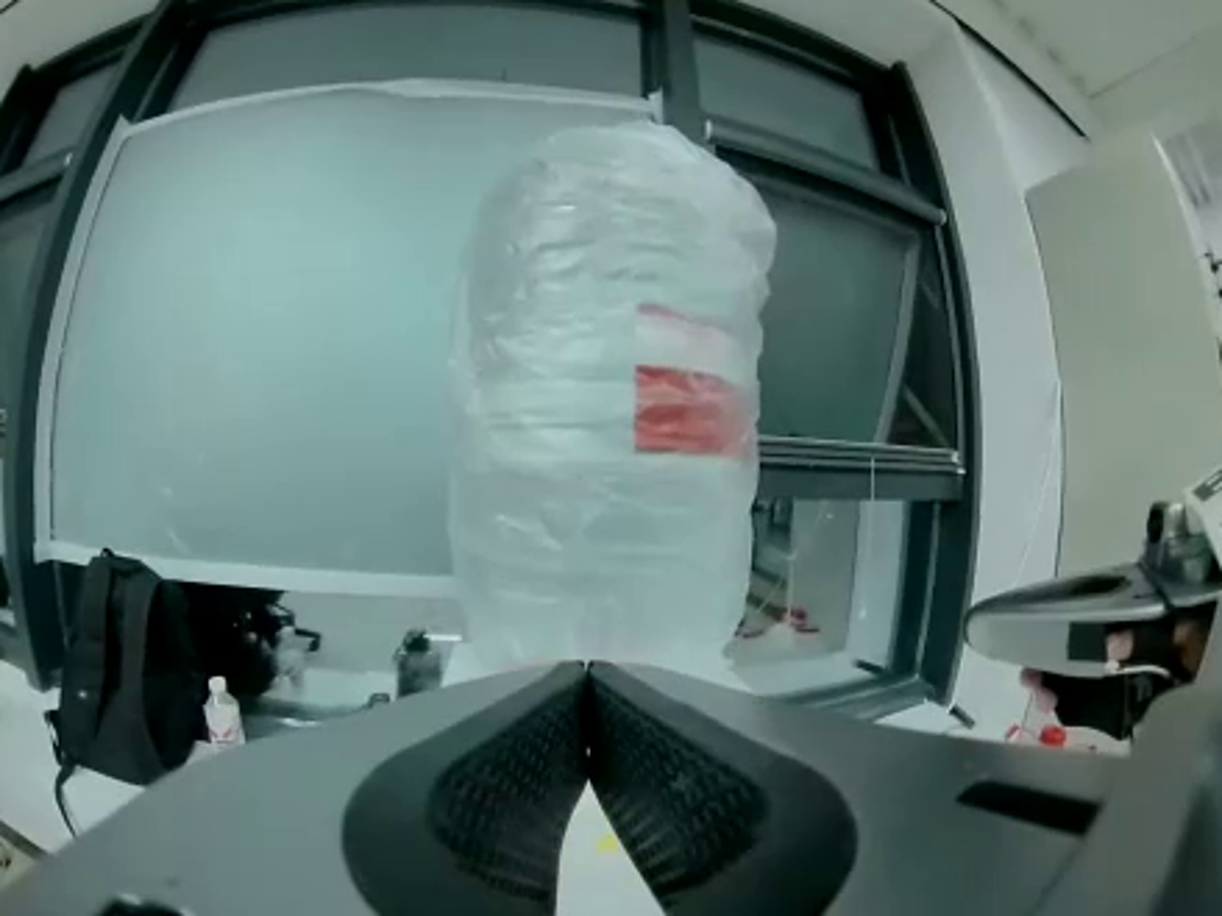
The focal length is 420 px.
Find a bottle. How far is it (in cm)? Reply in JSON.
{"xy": [608, 407], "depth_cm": 25.8}
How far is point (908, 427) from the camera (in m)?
1.144
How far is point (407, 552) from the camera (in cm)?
82.5
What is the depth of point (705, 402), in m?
0.281
